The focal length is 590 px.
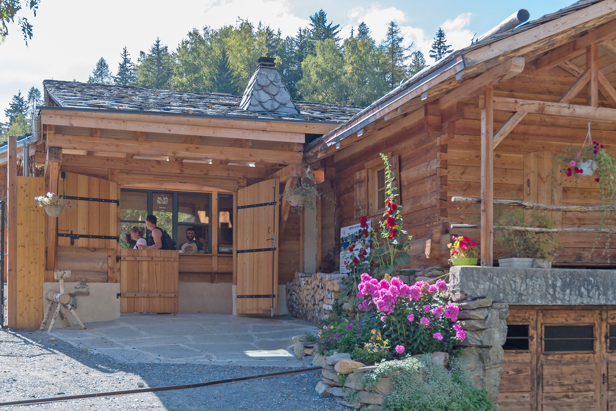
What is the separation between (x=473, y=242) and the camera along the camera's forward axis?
20.8 feet

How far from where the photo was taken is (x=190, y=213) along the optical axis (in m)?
12.4

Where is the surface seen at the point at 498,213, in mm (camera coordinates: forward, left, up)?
(7203, -2312, -97)

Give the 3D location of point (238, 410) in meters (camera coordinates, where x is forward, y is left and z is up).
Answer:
(5.19, 0.60, -1.79)

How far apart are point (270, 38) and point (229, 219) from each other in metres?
28.4

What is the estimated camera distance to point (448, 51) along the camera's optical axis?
34938 millimetres

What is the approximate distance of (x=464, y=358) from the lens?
6.03 m

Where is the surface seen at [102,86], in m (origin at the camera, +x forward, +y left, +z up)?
(12.66, 4.38, 2.53)

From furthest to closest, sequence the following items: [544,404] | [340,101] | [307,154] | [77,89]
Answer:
[340,101] > [77,89] > [307,154] > [544,404]

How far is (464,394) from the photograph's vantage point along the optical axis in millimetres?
5629

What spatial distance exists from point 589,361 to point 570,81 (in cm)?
373

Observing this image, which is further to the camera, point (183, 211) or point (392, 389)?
point (183, 211)

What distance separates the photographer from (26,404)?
5.07m

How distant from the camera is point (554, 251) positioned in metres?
6.95

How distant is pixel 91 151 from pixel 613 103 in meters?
7.78

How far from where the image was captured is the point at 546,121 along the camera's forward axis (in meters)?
8.05

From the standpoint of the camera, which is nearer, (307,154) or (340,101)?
(307,154)

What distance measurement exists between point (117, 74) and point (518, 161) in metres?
44.6

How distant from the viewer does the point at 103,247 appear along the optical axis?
980 centimetres

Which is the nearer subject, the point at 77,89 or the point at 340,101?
the point at 77,89

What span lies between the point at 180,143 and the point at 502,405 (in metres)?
5.87

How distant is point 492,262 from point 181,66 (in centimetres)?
3381

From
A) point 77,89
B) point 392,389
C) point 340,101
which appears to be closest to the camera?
point 392,389
